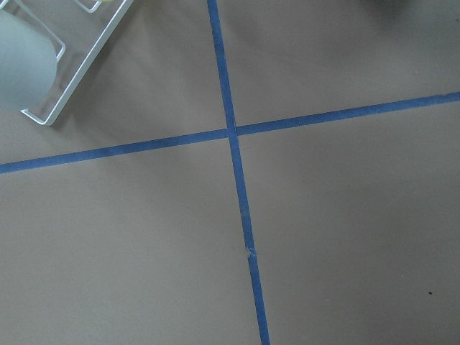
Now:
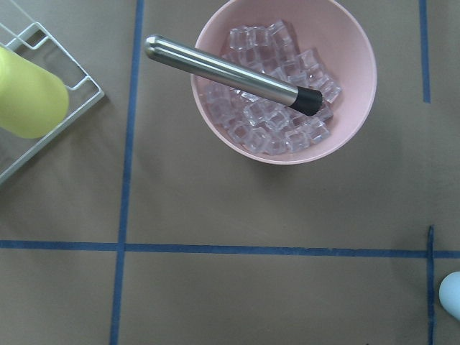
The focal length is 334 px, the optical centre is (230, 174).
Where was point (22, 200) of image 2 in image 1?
[107, 100]
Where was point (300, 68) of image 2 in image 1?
out of view
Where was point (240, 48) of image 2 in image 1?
out of view
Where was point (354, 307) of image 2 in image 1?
out of view
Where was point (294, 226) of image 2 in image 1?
[427, 71]
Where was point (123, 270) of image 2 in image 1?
[240, 157]
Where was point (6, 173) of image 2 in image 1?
[81, 71]
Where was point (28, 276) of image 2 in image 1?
[137, 183]
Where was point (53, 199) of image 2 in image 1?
[142, 92]
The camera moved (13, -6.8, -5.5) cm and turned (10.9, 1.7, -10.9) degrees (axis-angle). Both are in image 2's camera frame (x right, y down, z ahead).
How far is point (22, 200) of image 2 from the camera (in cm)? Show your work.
Same point in image 1: (107, 100)
Lens distortion: small
Without the rotation = (107, 100) rotated by (-10.9, -1.7, 10.9) degrees = (110, 142)
Shift in x = 110 - 22 = 88 px
Pixels from centre = 110 - 230 = -120 px
Depth = (focal length * move right - pixels from centre * move ahead) / shift = (334 * 13 - (-120) * (-5.5)) / 88 = (4342 - 660) / 88 = 3682 / 88 = 41.8 cm
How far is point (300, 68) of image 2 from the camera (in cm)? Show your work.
Same point in image 1: out of view, so can't triangulate
Depth by eye ≈ 41.8 cm
